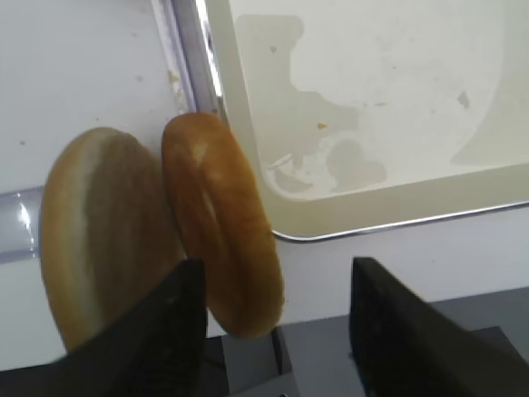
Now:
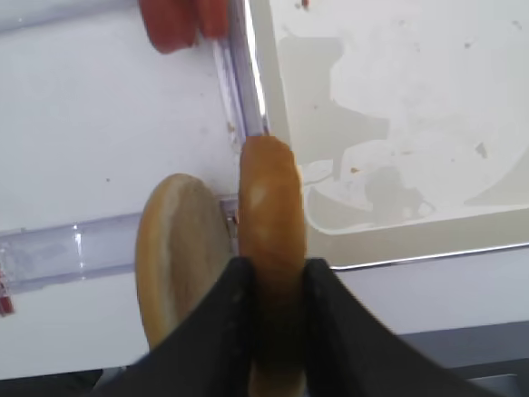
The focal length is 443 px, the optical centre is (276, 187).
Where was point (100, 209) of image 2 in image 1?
[16, 179]
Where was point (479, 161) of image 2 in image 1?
[458, 114]
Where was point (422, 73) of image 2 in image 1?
[395, 9]
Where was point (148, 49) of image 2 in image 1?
out of view
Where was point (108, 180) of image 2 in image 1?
[24, 143]
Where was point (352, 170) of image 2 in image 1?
[319, 126]
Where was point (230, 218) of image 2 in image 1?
hidden
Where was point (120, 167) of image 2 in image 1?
[38, 127]
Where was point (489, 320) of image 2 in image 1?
[467, 292]
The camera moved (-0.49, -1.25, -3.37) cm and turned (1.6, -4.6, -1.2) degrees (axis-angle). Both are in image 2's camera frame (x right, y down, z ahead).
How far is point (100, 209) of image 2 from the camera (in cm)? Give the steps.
Same point in image 1: (16, 179)
Lens distortion: small
With the camera's turn undone = (16, 179) rotated by (-1.6, 4.6, 1.2) degrees = (62, 187)
Disparity in x = 62 - 100 = -38 px
Pixels from centre = 62 - 276 = -214 px
Depth = (focal length * move right - pixels from centre * move ahead) / disparity = (443 * (-0.49) - (-214) * (-3.37)) / (-38) = (-217.07 - 721.18) / (-38) = -938.25 / (-38) = 24.7 cm
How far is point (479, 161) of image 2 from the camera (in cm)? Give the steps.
Same point in image 1: (458, 114)
Lens distortion: small
With the camera's turn undone = (458, 114) rotated by (-1.6, 4.6, 1.2) degrees = (502, 128)
Disparity in y = 128 - 161 = -33 px
Pixels from centre = 128 - 187 = -59 px
Depth = (focal length * move down - pixels from centre * move ahead) / disparity = (443 * (-1.25) - (-59) * (-3.37)) / (-33) = (-553.75 - 198.83) / (-33) = -752.58 / (-33) = 22.8 cm
